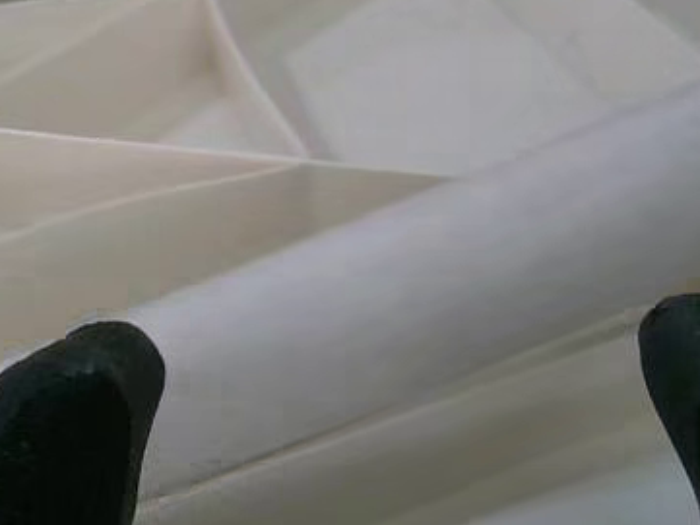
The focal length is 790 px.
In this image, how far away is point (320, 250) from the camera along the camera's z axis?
5.50 inches

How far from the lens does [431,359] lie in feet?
0.47

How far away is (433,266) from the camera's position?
13.8 centimetres

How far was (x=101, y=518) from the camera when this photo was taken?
0.08m

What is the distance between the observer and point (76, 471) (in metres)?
0.07

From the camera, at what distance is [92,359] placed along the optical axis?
0.08 meters

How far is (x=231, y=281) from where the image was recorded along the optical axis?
0.14 metres

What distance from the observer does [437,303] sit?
138 mm

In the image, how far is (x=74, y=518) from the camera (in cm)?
7.4
